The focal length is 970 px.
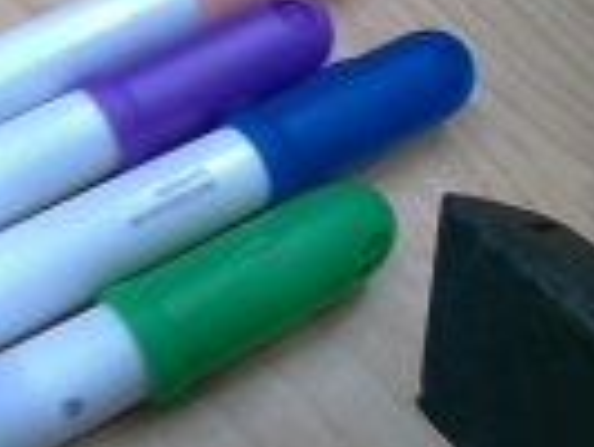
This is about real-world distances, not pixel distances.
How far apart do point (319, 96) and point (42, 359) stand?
6.3 cm

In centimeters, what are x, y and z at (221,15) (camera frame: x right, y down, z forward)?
(-1.3, -3.5, 16.5)

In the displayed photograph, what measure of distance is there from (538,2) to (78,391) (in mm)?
126

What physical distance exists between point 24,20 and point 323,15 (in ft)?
0.175

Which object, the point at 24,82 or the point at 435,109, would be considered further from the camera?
the point at 435,109

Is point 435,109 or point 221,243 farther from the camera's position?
point 435,109

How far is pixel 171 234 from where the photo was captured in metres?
0.141

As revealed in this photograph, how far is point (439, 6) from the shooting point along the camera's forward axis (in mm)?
197

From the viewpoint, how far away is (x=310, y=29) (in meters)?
0.165

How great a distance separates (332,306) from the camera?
156 mm

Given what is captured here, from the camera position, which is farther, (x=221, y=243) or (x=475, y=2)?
(x=475, y=2)

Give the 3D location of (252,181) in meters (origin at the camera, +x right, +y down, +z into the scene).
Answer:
(-0.007, -0.006, 0.148)

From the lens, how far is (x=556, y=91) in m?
0.192

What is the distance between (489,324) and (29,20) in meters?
0.097

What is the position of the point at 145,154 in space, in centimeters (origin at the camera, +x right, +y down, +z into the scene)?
(-2.4, -1.1, 14.9)

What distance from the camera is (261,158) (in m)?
0.149

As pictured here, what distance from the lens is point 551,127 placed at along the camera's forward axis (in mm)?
187

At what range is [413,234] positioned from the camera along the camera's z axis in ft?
0.548

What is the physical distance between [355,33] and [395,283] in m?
0.053

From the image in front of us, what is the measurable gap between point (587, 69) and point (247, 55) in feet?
0.236

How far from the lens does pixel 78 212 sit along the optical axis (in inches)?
5.39

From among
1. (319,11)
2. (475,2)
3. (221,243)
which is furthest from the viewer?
(475,2)

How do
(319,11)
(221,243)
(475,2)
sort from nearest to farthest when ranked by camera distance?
(221,243), (319,11), (475,2)
